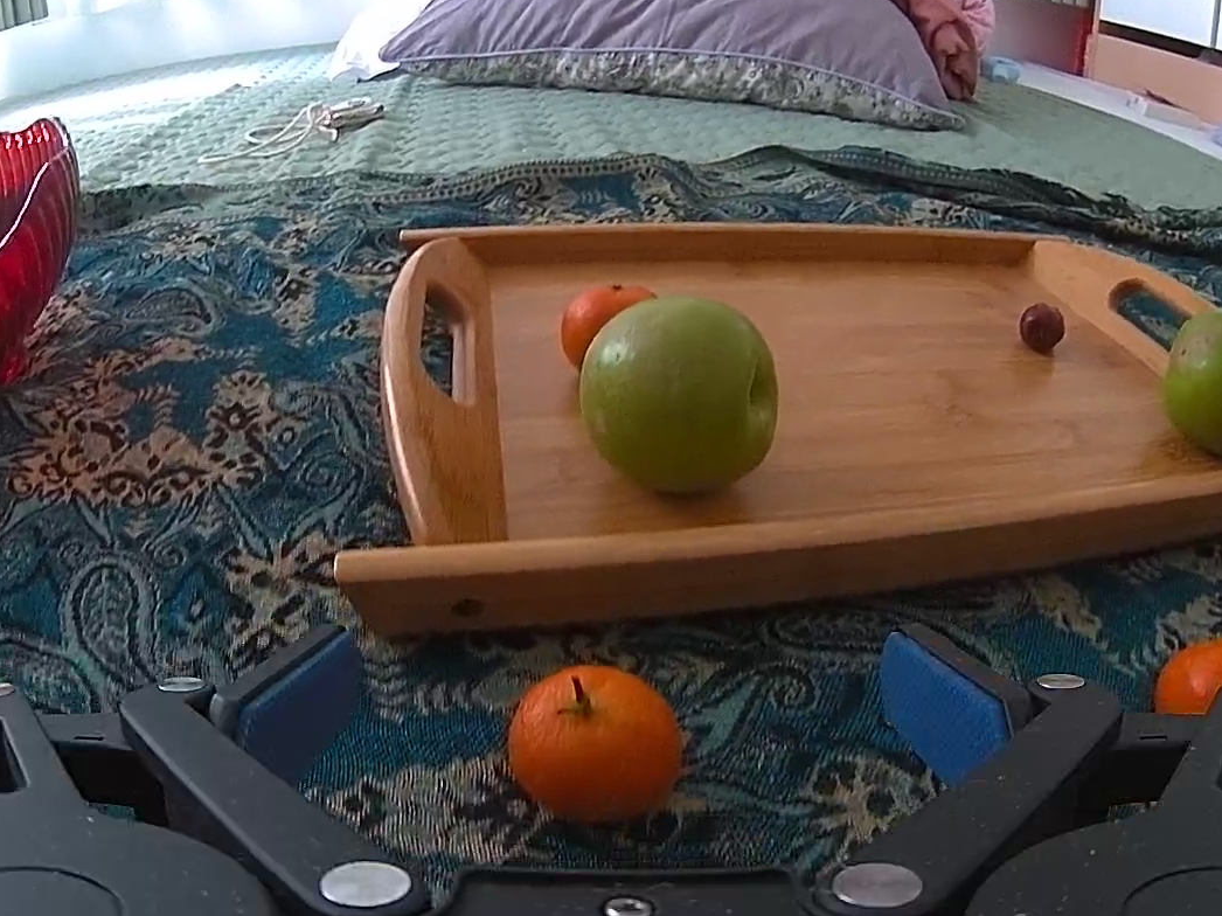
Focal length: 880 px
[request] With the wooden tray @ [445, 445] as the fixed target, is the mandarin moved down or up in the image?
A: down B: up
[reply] B
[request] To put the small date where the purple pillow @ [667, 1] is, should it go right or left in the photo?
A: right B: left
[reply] B
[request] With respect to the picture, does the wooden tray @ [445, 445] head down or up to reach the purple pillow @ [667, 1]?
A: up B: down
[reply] A
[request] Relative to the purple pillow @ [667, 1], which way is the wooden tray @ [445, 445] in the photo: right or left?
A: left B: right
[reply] A
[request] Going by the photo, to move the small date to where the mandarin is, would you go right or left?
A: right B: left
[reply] B
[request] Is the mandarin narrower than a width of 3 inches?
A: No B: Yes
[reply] B
